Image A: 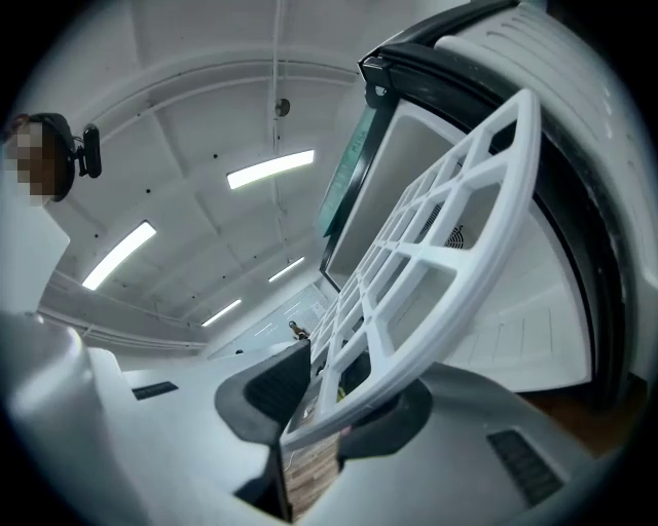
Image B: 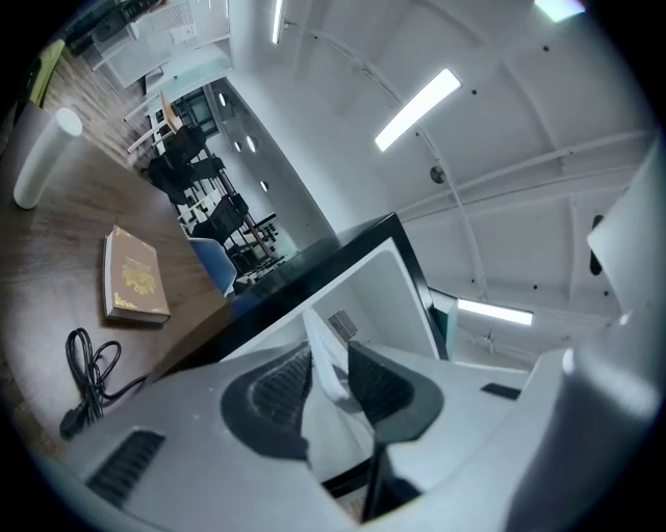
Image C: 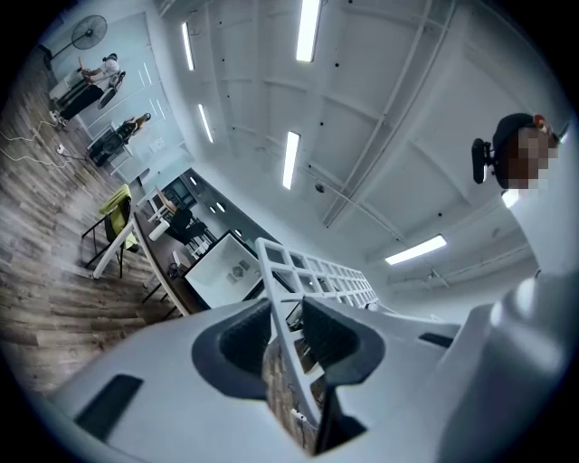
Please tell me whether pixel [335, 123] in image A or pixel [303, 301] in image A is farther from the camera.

pixel [303, 301] in image A

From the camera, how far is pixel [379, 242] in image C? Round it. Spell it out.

two hundred ninety-four centimetres

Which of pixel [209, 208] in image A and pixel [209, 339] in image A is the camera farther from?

pixel [209, 339] in image A

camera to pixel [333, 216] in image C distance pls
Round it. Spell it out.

three hundred forty centimetres

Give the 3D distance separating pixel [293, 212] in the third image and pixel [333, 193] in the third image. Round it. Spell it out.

one hundred thirty-five centimetres

